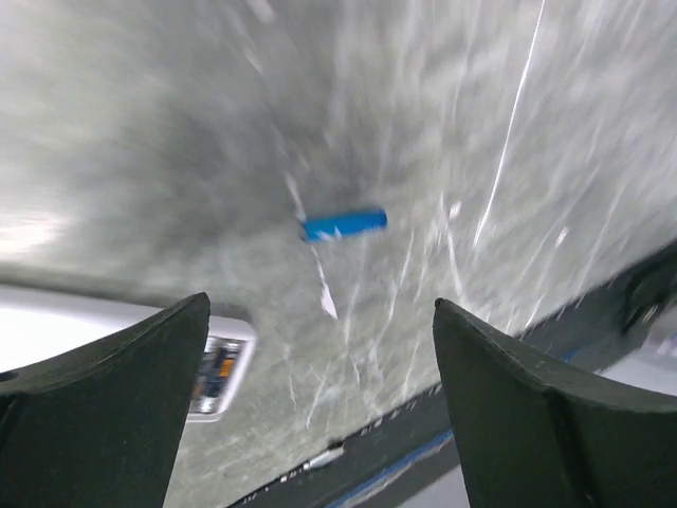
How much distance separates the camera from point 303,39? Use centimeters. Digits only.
15.9
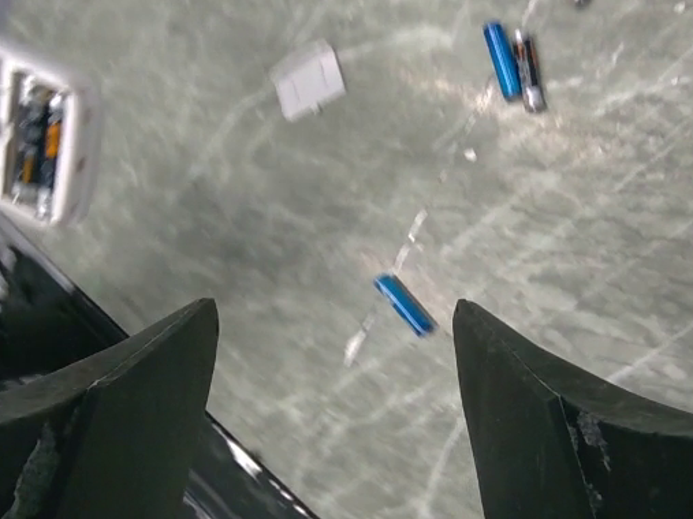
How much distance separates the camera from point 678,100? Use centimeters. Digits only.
25.4
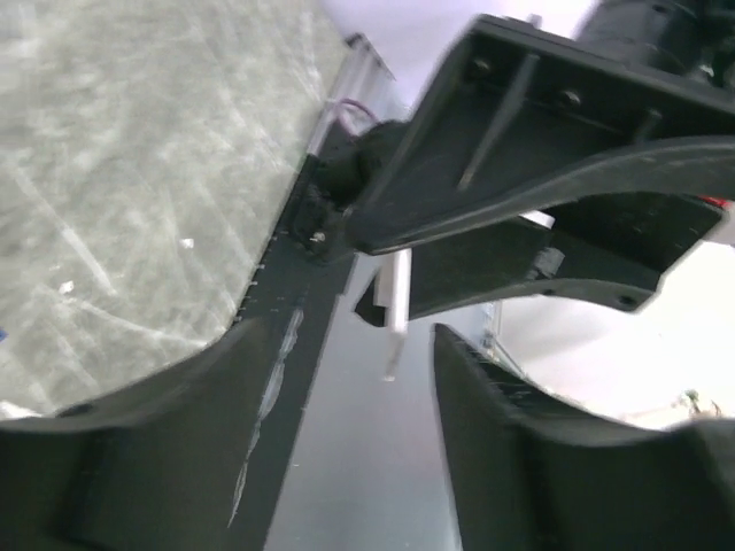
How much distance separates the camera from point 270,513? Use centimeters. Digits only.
41.9
